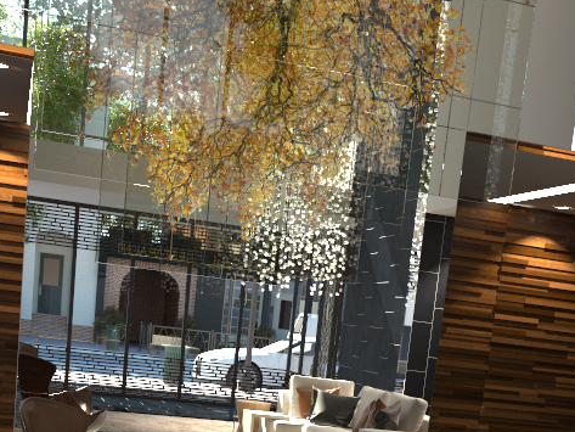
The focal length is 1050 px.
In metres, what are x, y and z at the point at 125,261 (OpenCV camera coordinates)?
(-1.02, 0.29, 6.90)

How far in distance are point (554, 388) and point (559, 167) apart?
10.6ft

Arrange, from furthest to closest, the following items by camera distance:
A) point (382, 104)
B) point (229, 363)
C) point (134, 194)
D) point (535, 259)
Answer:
point (535, 259), point (229, 363), point (382, 104), point (134, 194)

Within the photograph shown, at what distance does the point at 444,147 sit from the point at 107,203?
6.89ft

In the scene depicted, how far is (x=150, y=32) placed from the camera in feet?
20.0

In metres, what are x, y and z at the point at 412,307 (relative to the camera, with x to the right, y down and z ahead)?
(0.86, 0.61, 7.35)

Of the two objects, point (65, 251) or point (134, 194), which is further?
point (65, 251)

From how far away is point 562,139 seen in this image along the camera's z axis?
7704 millimetres

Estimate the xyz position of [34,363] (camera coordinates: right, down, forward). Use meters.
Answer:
(-1.59, 0.91, 6.71)

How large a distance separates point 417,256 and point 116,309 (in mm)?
2075

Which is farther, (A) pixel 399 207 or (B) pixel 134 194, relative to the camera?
(A) pixel 399 207

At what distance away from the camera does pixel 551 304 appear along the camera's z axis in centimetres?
1082

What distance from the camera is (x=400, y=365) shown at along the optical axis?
7308mm

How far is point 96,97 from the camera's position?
6012 mm

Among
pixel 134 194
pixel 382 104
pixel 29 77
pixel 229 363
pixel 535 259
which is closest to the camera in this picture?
pixel 134 194

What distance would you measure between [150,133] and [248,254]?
818 millimetres

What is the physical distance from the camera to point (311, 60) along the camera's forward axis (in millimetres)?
6317

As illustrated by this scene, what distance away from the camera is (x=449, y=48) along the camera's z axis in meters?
6.53

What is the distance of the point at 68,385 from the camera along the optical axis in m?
6.75

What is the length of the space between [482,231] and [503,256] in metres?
0.34

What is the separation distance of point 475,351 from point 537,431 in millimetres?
1115

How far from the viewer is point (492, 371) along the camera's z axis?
34.8 feet

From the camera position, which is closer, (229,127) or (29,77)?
(229,127)
